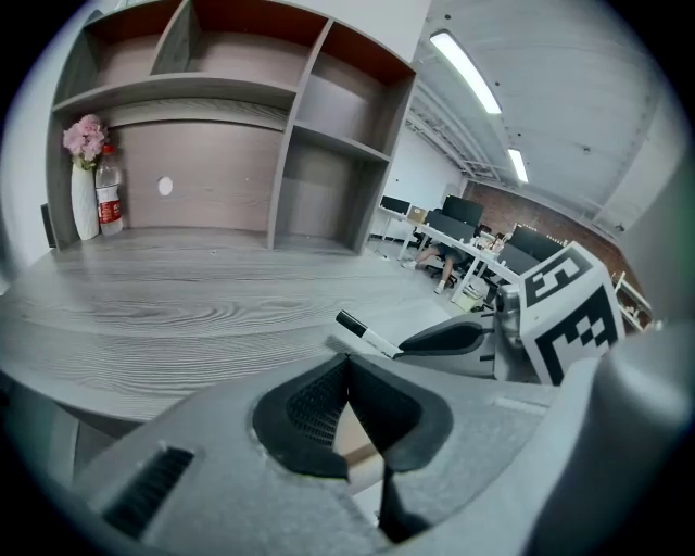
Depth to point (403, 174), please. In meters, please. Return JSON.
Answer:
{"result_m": 3.44}
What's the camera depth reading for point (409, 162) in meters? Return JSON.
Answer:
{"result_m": 3.34}
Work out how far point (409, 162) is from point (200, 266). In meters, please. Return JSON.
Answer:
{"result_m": 4.48}
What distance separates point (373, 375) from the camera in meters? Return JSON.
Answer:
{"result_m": 0.08}
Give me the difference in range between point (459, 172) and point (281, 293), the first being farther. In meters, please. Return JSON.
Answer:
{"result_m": 3.77}
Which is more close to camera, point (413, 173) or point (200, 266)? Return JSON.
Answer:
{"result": "point (200, 266)"}
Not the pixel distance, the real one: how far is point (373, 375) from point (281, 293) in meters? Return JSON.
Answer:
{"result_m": 0.20}
